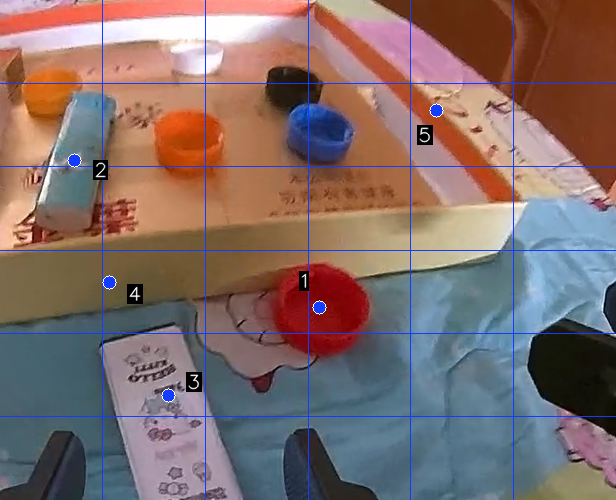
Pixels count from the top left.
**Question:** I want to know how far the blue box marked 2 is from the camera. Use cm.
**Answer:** 18.2 cm.

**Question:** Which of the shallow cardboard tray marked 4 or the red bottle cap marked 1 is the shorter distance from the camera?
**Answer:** The shallow cardboard tray.

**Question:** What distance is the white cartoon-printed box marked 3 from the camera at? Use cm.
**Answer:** 12.8 cm.

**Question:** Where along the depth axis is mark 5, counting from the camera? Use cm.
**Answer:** 24.2 cm.

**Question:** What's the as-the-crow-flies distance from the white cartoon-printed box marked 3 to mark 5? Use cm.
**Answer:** 18.8 cm.

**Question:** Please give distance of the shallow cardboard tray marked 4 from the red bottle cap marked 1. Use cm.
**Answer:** 6.9 cm.

